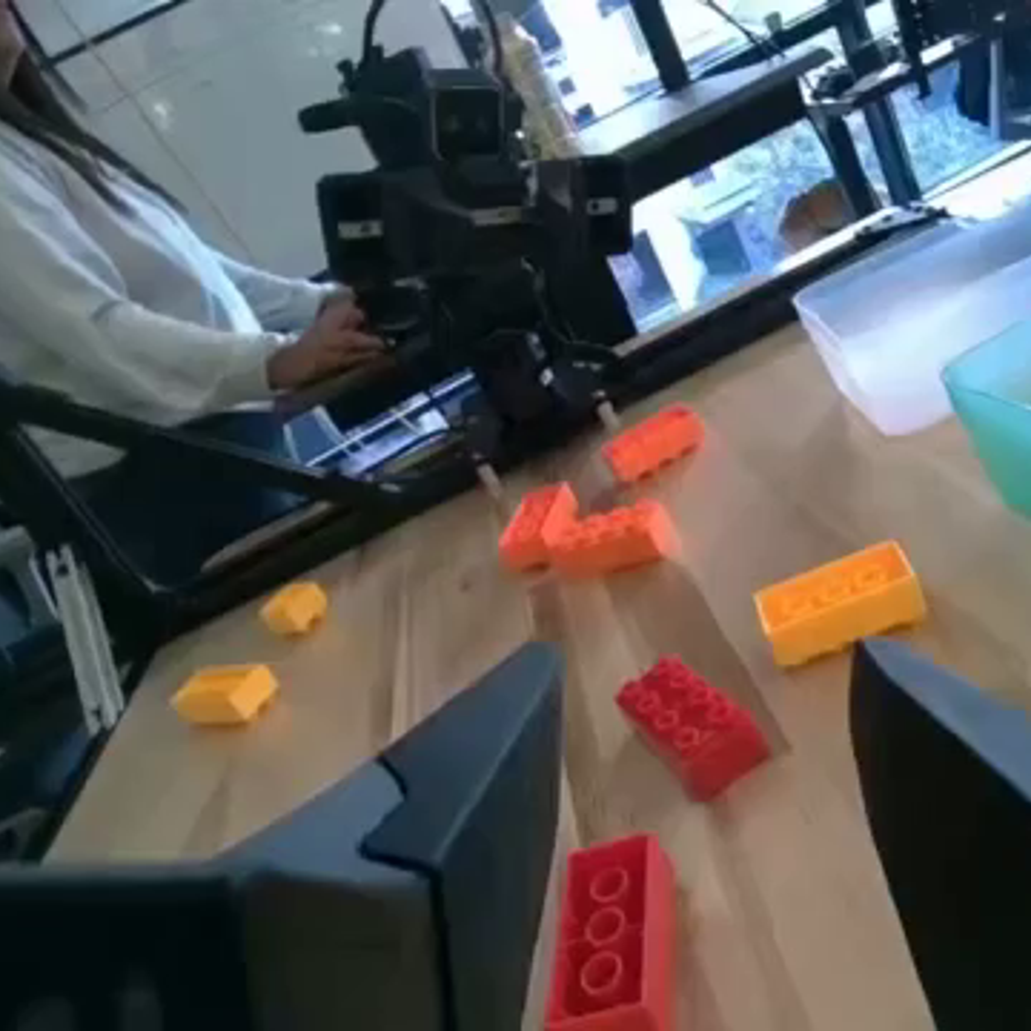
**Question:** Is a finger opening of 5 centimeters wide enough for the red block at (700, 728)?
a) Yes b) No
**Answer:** a

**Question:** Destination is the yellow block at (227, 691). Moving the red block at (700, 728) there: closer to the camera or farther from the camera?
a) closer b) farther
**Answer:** b

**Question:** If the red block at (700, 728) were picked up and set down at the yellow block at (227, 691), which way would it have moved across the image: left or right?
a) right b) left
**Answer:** b

